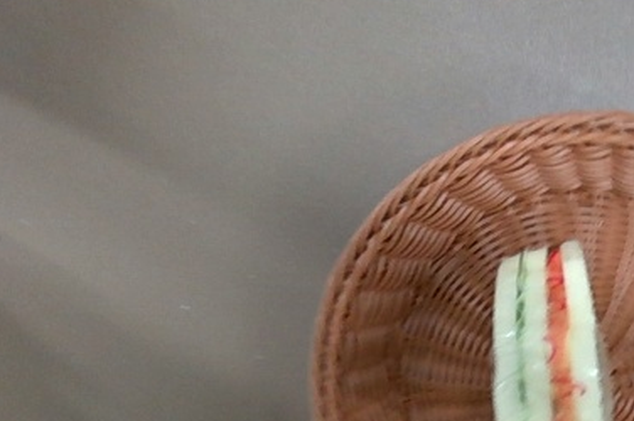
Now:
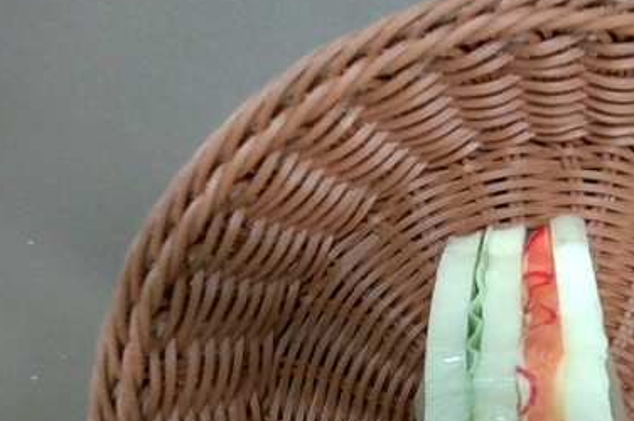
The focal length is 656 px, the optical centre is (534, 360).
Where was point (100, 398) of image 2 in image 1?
[315, 365]
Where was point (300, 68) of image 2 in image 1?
[414, 176]
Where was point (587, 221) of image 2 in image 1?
[585, 240]
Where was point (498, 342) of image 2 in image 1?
[533, 322]
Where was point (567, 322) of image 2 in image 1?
[571, 308]
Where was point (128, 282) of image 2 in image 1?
[328, 302]
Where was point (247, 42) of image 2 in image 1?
[369, 144]
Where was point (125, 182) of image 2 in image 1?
[303, 235]
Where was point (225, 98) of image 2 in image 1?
[358, 179]
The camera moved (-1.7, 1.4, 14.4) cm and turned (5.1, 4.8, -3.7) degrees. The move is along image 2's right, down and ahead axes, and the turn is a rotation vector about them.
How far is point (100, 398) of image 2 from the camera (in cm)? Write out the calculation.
Same point in image 1: (315, 365)
Lens distortion: small
With the camera's turn undone = (315, 365) rotated by (-5.1, -4.8, 3.7) degrees = (249, 408)
Shift in x = 249 − 100 = 149 px
Pixels from centre = 249 − 534 = -285 px
Depth = (focal length × move right − pixels from centre × move ahead) / shift = (656 × (-1.7) − (-285) × 14.4) / 149 = (-1115.2 − (-4104)) / 149 = 2988.8 / 149 = 20.1 cm
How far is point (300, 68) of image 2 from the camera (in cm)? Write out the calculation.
Same point in image 1: (414, 176)
Lens distortion: small
With the camera's turn undone = (414, 176) rotated by (-5.1, -4.8, 3.7) degrees = (370, 226)
Shift in y = 226 − 68 = 158 px
Pixels from centre = 226 − 360 = -134 px
Depth = (focal length × move down − pixels from centre × move ahead) / shift = (656 × 1.4 − (-134) × 14.4) / 158 = (918.4 − (-1929.6)) / 158 = 2848 / 158 = 18.0 cm
